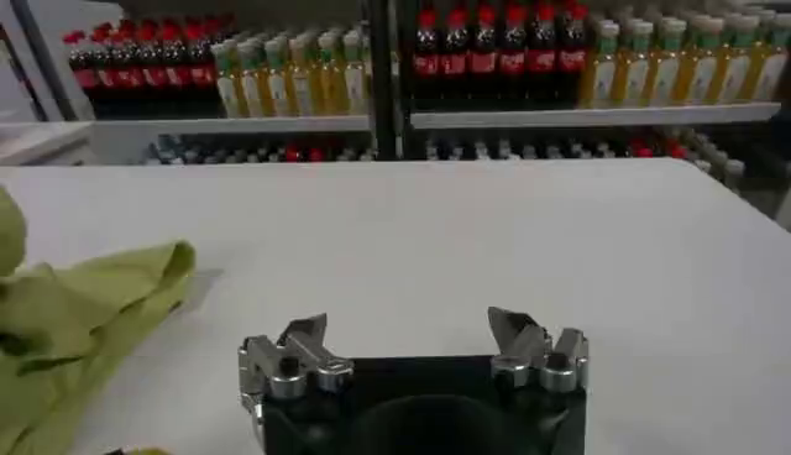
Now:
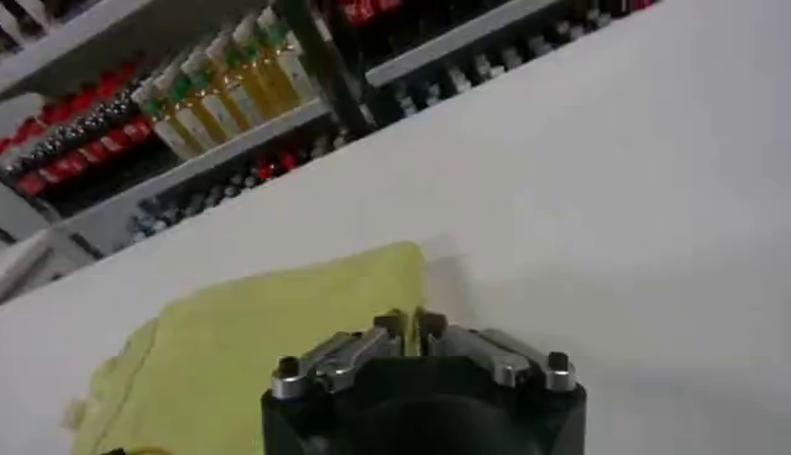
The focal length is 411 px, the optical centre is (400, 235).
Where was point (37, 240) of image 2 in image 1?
[77, 129]
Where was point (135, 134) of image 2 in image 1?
[199, 77]
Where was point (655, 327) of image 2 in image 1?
[558, 330]
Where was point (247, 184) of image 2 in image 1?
[271, 159]
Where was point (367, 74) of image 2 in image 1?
[412, 116]
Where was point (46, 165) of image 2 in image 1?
[107, 68]
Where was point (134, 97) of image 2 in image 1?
[213, 48]
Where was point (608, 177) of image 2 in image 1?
[564, 247]
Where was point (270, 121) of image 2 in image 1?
[317, 117]
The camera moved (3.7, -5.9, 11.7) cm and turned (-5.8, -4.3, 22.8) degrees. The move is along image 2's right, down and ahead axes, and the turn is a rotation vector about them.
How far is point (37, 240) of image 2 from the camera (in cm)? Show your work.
Same point in image 1: (77, 129)
Lens distortion: small
Without the rotation = (77, 129) rotated by (5.8, 4.3, -22.8) degrees = (97, 216)
Disparity in x = 97 - 37 = 60 px
Pixels from centre = 97 - 400 = -303 px
Depth = (focal length * move right - pixels from centre * move ahead) / disparity = (411 * 3.7 - (-303) * 11.7) / 60 = (1520.7 - (-3545.1)) / 60 = 5065.8 / 60 = 84.4 cm
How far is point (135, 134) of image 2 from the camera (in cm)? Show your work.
Same point in image 1: (199, 77)
Lens distortion: small
Without the rotation = (199, 77) rotated by (5.8, 4.3, -22.8) degrees = (177, 121)
Disparity in x = 177 - 135 = 42 px
Pixels from centre = 177 - 400 = -223 px
Depth = (focal length * move right - pixels from centre * move ahead) / disparity = (411 * 3.7 - (-223) * 11.7) / 42 = (1520.7 - (-2609.1)) / 42 = 4129.8 / 42 = 98.3 cm
